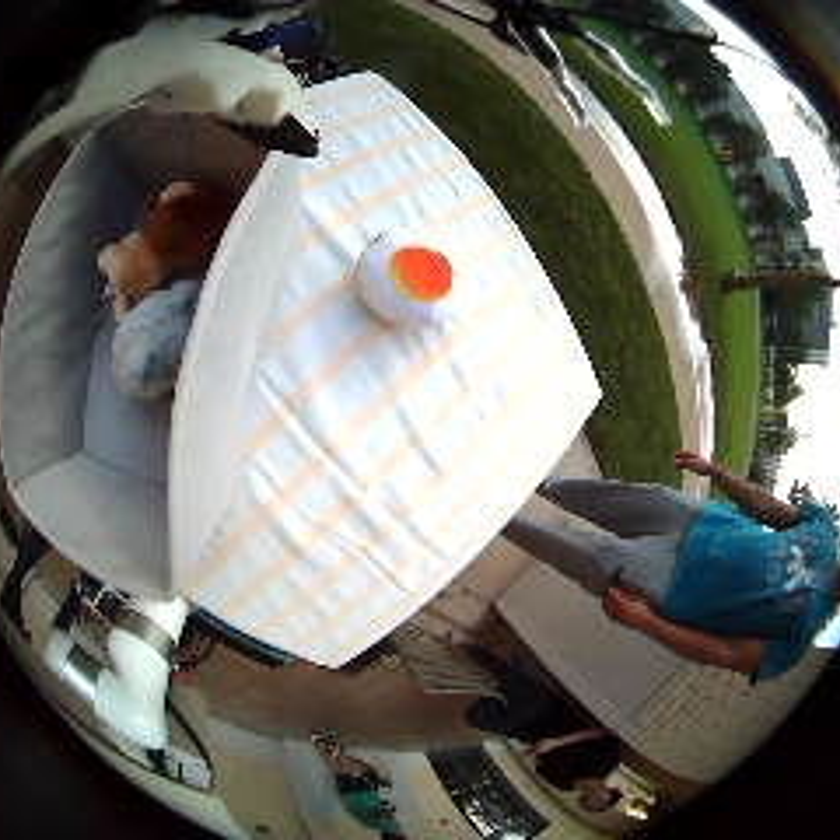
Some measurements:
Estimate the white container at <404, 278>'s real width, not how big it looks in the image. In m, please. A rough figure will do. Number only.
0.09
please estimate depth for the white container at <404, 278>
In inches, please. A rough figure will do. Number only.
9
